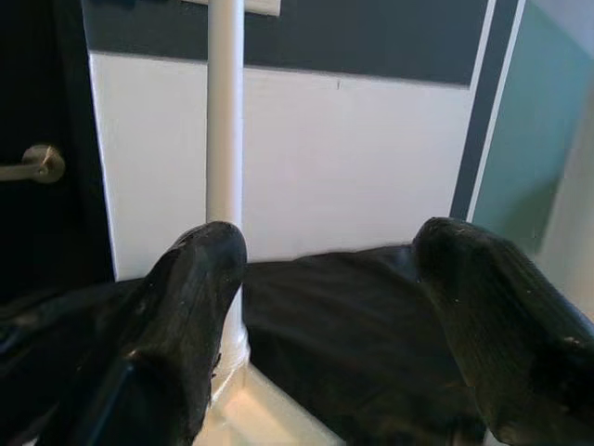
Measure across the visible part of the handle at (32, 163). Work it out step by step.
Real size ≈ 4.6 cm
Edges: (32, 146), (32, 179)
Size in pixels = 179 − 146 = 33 px
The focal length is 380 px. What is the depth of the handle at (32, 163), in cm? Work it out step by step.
Depth = focal length × real size / size in pixels = 380 × 4.6 / 33 = 53.0 cm
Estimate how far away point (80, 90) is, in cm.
51.2
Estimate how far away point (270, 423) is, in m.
0.356
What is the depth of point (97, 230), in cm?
56.8
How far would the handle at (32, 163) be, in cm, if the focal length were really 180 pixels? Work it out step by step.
Depth = focal length × real size / size in pixels = 180 × 4.6 / 33 = 25.1 cm
